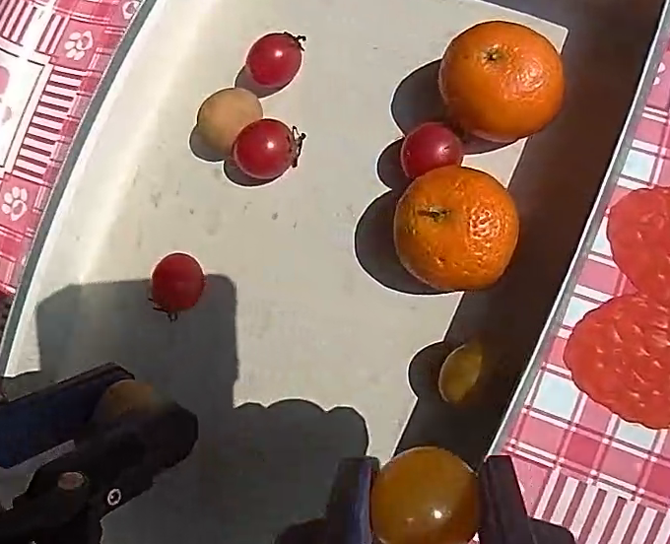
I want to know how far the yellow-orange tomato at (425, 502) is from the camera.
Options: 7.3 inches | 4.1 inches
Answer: 4.1 inches
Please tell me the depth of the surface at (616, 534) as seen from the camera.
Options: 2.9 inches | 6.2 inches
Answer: 6.2 inches
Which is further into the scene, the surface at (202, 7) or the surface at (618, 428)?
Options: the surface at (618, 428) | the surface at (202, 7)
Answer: the surface at (202, 7)
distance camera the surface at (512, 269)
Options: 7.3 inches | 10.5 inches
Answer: 7.3 inches
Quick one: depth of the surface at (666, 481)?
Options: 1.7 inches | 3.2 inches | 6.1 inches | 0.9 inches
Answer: 6.1 inches
